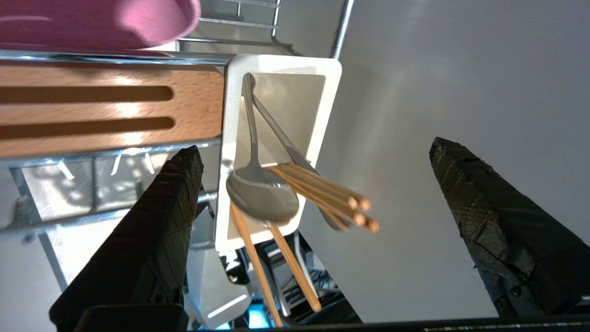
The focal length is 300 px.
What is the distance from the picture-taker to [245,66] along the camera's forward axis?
0.229 meters

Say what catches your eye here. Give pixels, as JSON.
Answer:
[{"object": "silver spoon", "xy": [262, 198]}, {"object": "slotted wooden strip", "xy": [106, 106]}, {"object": "pink dish", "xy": [102, 23]}]
